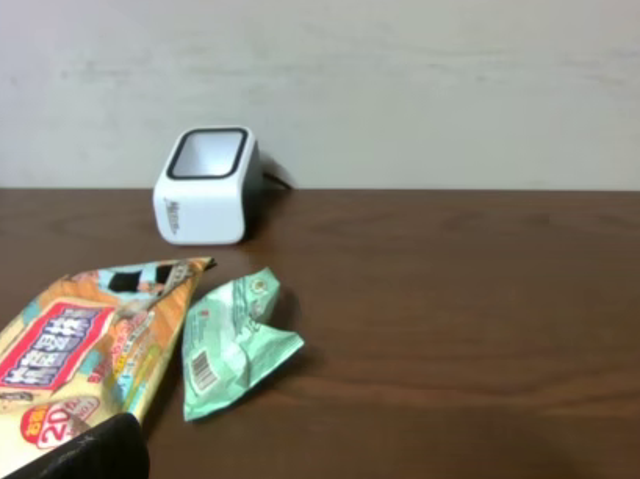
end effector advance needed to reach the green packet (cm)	19.2
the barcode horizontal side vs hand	left
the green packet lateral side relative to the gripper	left
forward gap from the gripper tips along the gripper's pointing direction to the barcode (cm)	18.3
